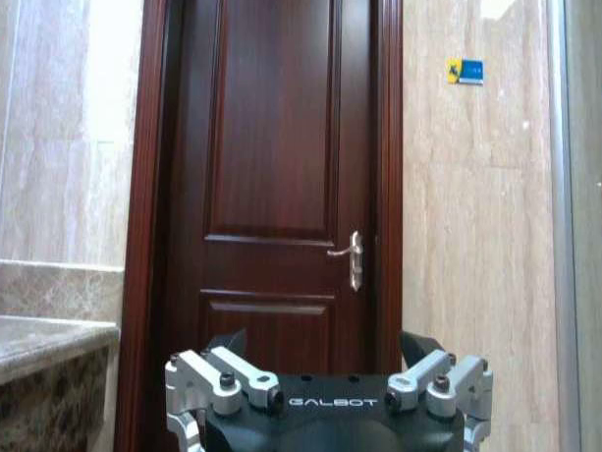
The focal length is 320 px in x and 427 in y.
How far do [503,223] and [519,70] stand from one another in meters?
0.404

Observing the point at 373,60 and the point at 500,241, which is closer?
the point at 500,241

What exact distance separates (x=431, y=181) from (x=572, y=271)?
0.468m

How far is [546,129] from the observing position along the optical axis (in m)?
1.055

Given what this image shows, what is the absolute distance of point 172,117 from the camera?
1067 mm

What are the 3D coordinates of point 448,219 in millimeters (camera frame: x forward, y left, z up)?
(1010, -469, 15)

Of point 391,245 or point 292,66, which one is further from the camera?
point 292,66

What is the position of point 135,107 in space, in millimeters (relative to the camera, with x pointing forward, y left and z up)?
(1017, 521, 279)

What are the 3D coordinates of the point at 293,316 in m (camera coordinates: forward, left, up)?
(1.059, 0.026, -0.226)

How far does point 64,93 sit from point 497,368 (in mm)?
1478

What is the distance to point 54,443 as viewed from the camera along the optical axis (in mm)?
721

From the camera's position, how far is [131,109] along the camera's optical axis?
3.331 feet

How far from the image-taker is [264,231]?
108.3 cm

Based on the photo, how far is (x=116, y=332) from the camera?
907mm

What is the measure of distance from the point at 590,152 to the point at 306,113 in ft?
3.117

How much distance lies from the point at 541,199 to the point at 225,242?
104.5 cm

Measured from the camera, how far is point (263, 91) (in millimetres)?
1132

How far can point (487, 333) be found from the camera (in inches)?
38.39

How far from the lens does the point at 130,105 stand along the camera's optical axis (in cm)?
101.7

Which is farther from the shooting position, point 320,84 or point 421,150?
point 320,84

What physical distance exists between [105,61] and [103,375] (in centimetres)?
72.1
